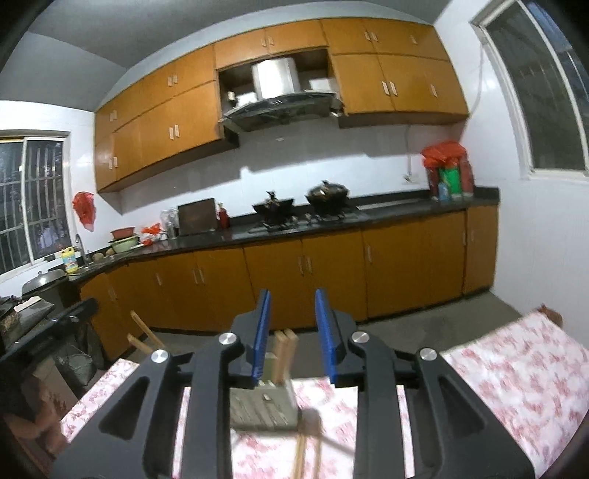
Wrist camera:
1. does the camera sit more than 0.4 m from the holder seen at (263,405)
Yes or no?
No
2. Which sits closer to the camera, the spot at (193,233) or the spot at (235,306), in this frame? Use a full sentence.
Of the spot at (193,233) and the spot at (235,306), the lower depth value goes to the spot at (235,306).
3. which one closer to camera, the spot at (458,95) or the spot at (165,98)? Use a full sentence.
Between the spot at (458,95) and the spot at (165,98), the one more in the foreground is the spot at (458,95).
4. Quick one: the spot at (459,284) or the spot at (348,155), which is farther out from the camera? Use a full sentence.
Out of the spot at (348,155) and the spot at (459,284), the one further from the camera is the spot at (348,155).
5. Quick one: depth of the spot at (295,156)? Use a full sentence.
As far as I can tell, the spot at (295,156) is 1.86 m from the camera.
